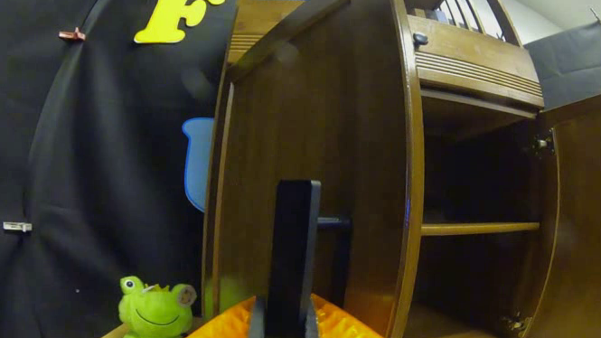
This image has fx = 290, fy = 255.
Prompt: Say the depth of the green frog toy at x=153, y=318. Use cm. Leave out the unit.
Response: 38.2

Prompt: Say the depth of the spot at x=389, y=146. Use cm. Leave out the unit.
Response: 14.1

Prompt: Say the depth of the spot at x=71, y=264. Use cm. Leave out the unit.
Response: 63.6

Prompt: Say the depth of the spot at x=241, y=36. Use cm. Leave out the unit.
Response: 38.3

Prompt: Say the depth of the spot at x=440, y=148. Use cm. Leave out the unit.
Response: 73.6

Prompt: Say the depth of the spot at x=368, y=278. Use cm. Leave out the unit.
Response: 13.8

